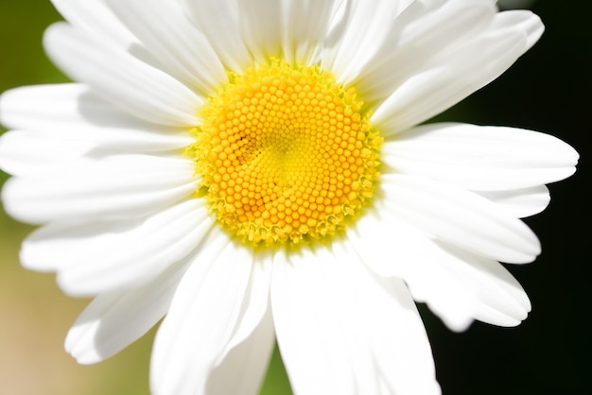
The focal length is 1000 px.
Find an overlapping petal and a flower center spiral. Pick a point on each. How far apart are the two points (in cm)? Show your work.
Overlapping petal: at (481, 156), depth: about 9.8 cm
Flower center spiral: at (286, 154), depth: about 10.5 cm
Gap in the image plane: about 1.9 cm
Depth gap = 10.5 - 9.8 = 0.7 cm
Total distance = sqrt(gap in the image plane^2 + depth gap^2) = sqrt(1.9^2 + 0.7^2) = 2.0 cm
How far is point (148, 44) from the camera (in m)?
0.10
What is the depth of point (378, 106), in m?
0.10
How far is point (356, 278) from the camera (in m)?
0.10
